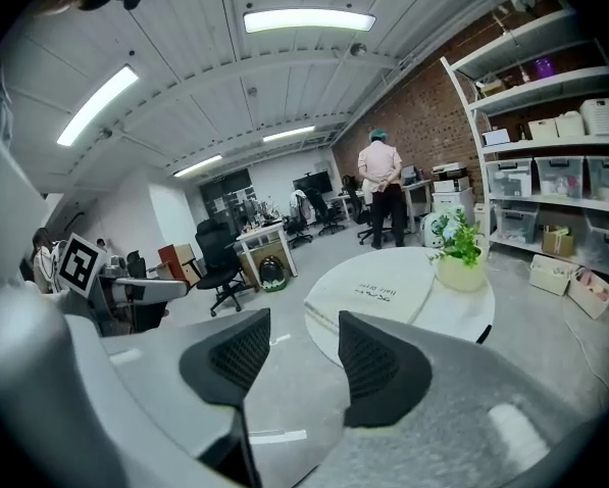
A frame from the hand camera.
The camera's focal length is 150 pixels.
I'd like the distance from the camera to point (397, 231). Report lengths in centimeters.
176.5 centimeters
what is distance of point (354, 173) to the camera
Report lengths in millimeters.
4032 millimeters
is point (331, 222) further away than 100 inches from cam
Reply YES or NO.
YES
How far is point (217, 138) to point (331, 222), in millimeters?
3390 millimeters
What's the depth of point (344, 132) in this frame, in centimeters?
349.9 centimeters
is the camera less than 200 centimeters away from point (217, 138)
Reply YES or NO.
NO
